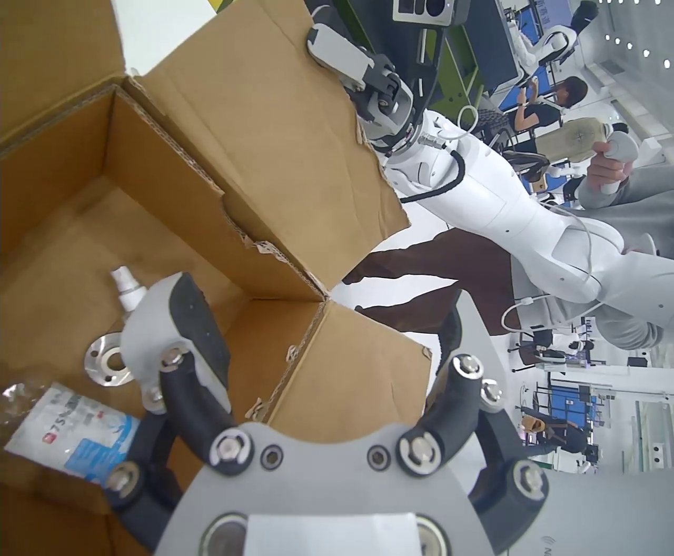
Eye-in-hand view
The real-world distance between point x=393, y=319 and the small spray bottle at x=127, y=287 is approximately 97 cm.
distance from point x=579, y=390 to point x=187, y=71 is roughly 618 cm
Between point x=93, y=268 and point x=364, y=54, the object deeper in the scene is point x=93, y=268.
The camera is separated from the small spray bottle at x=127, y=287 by 23 cm.
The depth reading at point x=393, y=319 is 106 cm.
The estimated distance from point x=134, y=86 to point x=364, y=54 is 16 cm.
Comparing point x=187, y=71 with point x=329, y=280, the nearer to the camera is point x=187, y=71.
